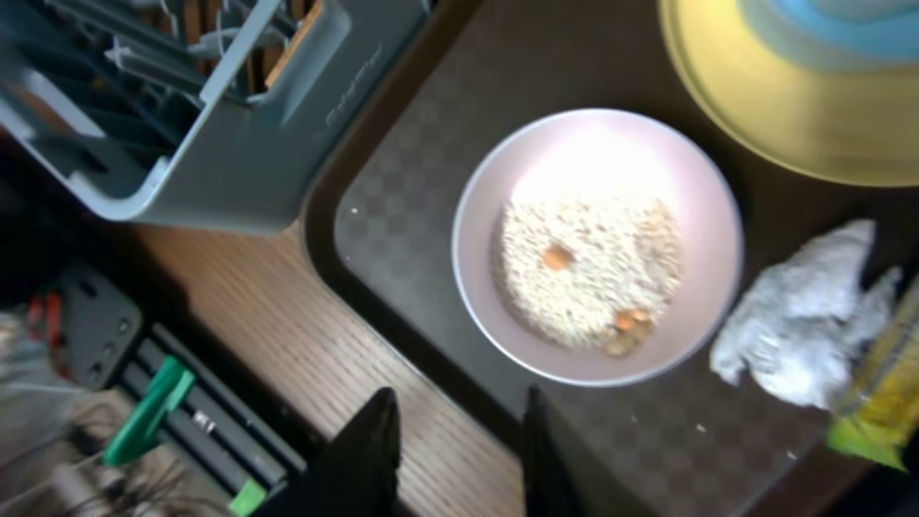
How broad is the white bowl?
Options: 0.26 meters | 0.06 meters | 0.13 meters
0.13 meters

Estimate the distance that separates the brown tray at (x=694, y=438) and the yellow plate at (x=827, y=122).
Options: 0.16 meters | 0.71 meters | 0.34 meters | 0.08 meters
0.16 meters

